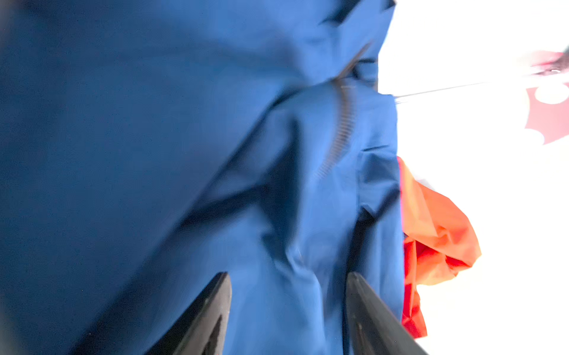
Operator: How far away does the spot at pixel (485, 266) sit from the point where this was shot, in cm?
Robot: 54.7 cm
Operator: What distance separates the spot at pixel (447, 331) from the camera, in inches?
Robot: 23.2 in
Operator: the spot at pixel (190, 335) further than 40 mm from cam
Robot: yes
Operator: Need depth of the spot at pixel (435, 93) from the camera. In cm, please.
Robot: 62.1 cm
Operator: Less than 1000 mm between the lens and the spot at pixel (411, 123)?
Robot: yes
